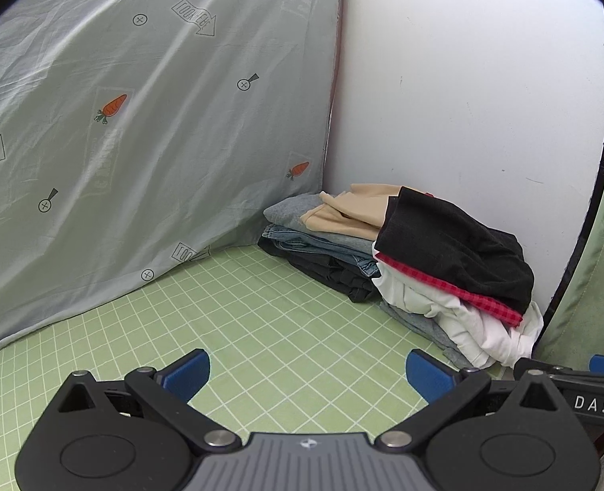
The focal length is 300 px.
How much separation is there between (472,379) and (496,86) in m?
0.612

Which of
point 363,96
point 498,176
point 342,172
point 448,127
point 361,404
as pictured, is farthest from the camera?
point 342,172

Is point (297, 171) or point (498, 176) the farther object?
point (297, 171)

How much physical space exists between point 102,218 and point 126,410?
57.4 centimetres

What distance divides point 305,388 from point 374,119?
0.624 m

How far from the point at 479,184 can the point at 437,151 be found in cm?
11.7

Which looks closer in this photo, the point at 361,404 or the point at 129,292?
the point at 361,404

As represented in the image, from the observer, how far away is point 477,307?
1.270 feet

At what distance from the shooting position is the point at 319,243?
0.599 meters

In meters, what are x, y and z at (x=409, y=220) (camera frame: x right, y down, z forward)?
(0.168, -0.041, 0.446)

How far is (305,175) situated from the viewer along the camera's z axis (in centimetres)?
77.9

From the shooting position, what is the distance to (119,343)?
436 mm

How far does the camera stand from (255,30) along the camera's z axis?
53.4 centimetres

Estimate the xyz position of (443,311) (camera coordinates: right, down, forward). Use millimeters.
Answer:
(223, 100, 423)

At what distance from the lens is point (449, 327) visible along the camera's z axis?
42.6cm

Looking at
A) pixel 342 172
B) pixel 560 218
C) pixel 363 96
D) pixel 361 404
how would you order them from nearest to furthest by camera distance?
pixel 361 404 → pixel 560 218 → pixel 363 96 → pixel 342 172

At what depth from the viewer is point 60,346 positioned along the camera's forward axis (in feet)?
1.326

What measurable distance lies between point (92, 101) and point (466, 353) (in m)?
0.789

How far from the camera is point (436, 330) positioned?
0.457 metres

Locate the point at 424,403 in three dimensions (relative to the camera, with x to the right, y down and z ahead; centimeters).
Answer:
(17.7, 22.2, 35.7)

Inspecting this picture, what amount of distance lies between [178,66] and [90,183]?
28.9cm

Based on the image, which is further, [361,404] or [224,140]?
[224,140]

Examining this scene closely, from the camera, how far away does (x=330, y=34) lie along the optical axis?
62.4 centimetres
